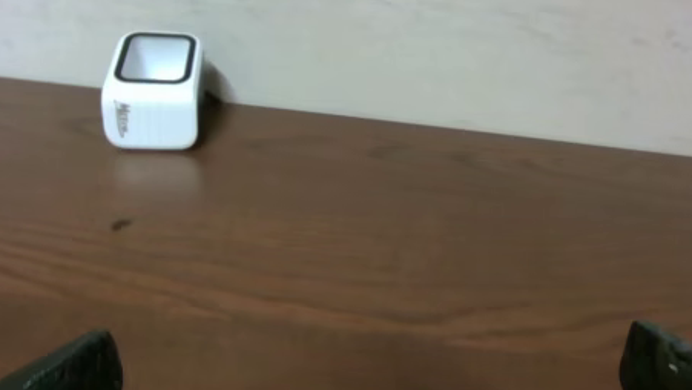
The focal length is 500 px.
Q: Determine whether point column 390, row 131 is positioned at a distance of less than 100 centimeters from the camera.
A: Yes.
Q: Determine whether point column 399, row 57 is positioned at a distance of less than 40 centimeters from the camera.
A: No.
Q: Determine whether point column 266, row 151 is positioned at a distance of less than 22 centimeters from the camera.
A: No.
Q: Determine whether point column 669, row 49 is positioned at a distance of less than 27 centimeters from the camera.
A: No.
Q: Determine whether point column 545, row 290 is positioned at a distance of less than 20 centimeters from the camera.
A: No.
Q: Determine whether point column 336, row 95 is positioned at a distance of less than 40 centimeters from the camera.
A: No.
